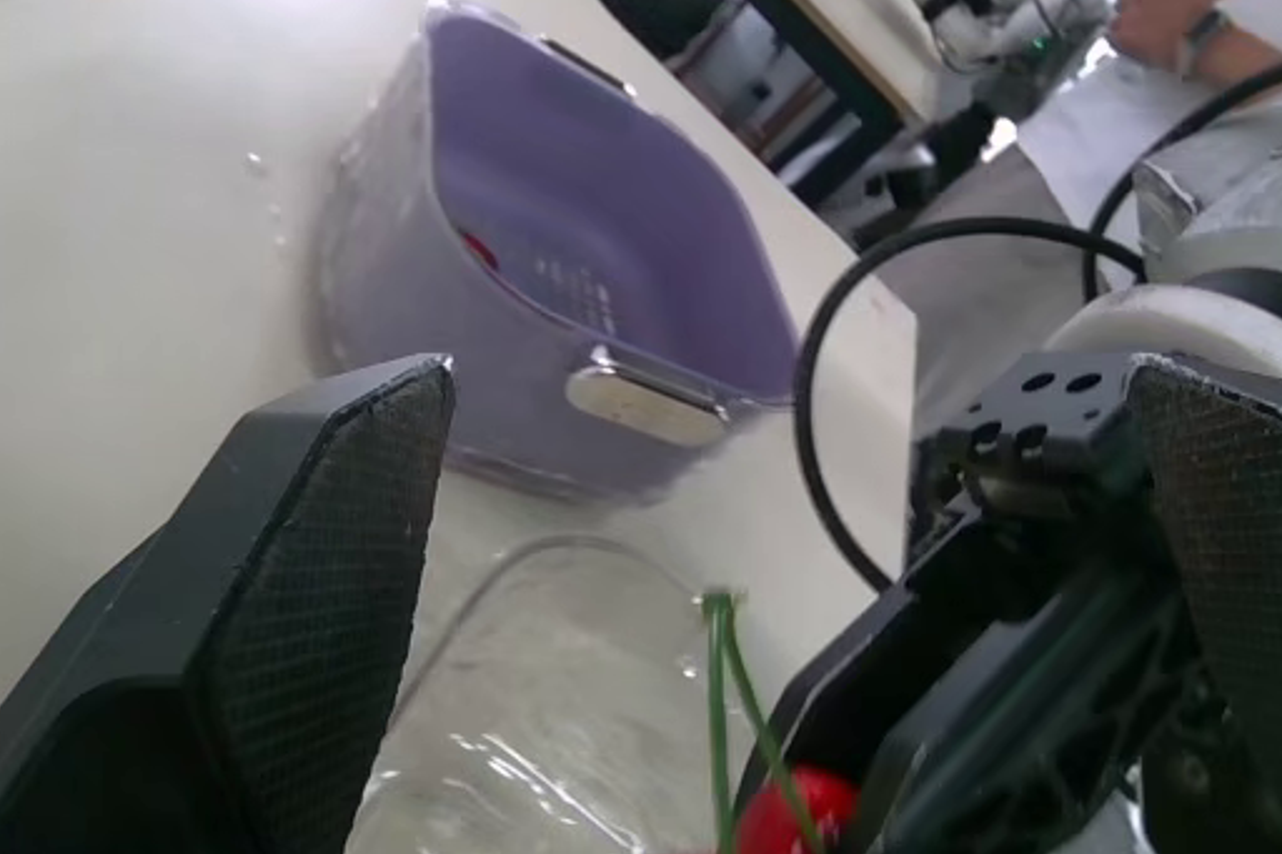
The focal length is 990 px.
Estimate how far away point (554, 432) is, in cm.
29.9
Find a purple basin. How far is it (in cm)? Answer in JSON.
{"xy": [414, 301], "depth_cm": 26.2}
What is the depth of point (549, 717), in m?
0.261
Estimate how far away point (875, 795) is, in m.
0.115
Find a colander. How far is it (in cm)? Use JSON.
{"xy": [527, 249], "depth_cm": 39.2}
